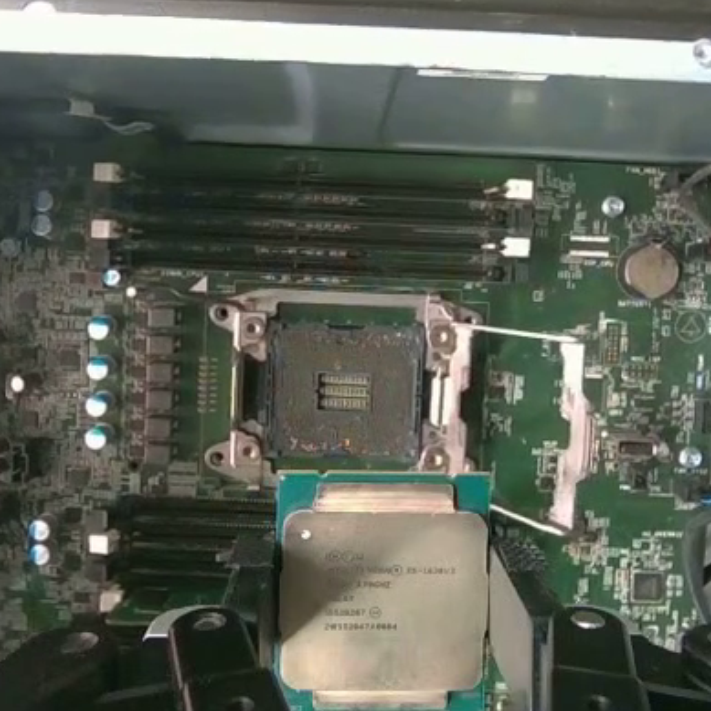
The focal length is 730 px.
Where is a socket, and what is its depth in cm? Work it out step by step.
Position in the image: (344, 388)
Endpoints: (268, 387), (421, 393)
Apparent size = sqrt((421 - 268)^2 + (393 - 387)^2) = 153 px
Actual size ≈ 5.8 cm
Distance from the camera = focal length * actual size / apparent size = 730 * 5.8 / 153 = 27.7 cm
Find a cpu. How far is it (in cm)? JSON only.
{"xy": [382, 604], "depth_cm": 14.5}
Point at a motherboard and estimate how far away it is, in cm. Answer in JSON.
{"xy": [31, 298], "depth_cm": 27.7}
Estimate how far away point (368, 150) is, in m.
0.27
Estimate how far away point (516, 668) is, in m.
0.12
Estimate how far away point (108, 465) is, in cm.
27.9
